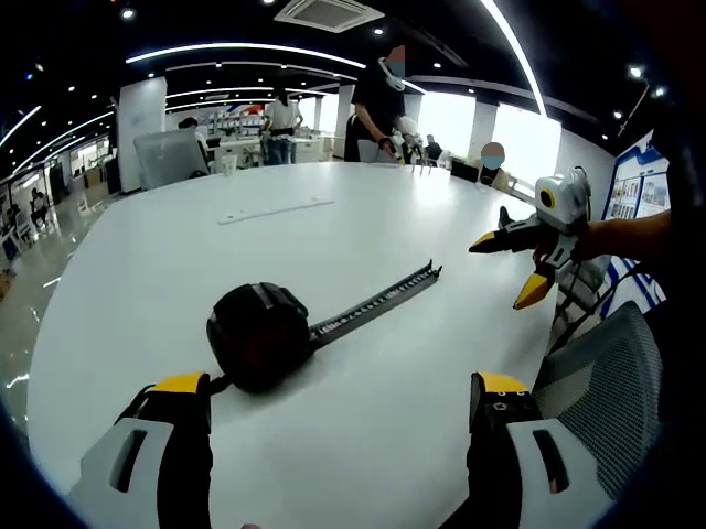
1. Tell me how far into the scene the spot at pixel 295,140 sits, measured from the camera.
2851 mm
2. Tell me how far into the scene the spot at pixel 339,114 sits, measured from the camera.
5347 mm
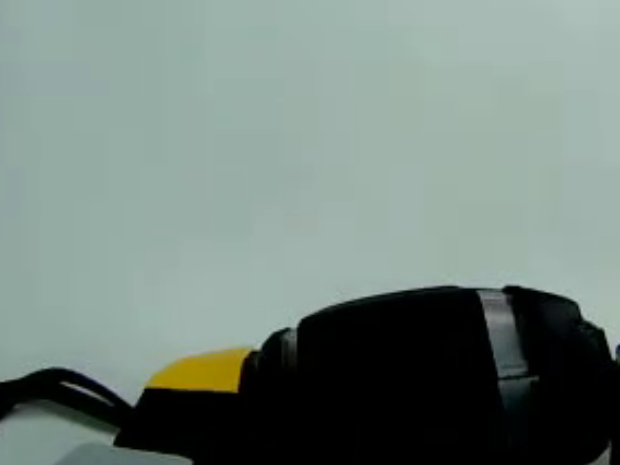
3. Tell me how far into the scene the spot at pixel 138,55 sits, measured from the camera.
254 mm
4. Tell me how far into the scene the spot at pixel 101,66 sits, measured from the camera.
251 mm
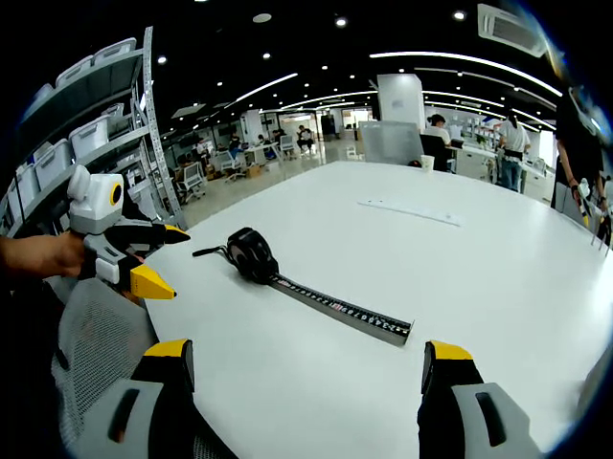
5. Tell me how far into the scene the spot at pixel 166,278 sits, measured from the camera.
378 mm
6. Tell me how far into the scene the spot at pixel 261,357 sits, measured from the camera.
214 mm
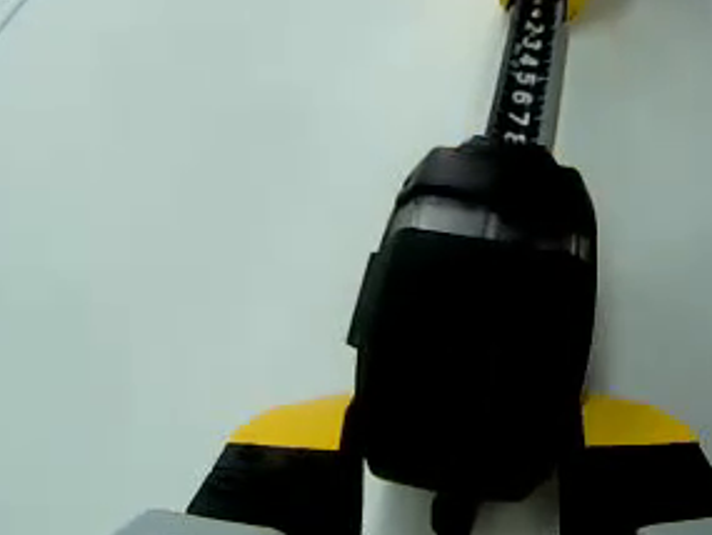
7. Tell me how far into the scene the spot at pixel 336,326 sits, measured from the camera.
182 mm
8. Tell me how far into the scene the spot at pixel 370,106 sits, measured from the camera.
212 mm
